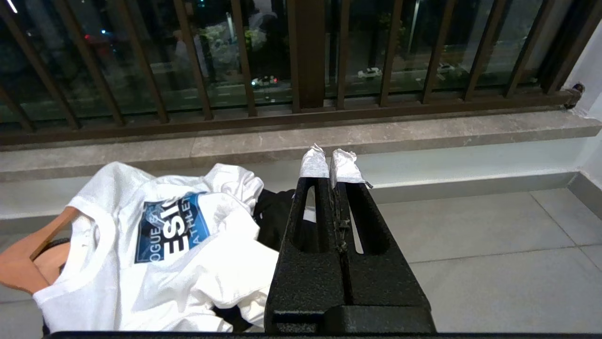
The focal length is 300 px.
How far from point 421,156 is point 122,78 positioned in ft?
2.85

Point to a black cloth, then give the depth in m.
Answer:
[273, 217], 0.460 m

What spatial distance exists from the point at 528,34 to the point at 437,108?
278mm

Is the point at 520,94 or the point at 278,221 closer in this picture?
the point at 278,221

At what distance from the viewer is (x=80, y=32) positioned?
70.1cm

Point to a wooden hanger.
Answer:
(24, 269)

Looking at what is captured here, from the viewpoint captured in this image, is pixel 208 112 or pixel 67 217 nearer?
pixel 67 217

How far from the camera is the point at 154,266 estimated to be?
1.611 feet

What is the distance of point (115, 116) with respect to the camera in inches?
32.60

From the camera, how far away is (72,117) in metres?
0.82

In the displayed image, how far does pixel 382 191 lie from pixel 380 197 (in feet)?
0.08

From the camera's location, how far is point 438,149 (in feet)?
2.96

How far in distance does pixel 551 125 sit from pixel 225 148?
36.26 inches

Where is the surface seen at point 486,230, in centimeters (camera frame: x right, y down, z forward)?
(56.4, 19.1, 91.6)

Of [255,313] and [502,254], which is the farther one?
[502,254]

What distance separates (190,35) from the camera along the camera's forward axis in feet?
2.34

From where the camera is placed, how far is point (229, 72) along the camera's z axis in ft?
2.69

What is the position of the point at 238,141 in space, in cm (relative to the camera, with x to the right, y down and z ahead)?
(-17.7, -7.6, 85.7)

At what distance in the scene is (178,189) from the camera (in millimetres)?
598
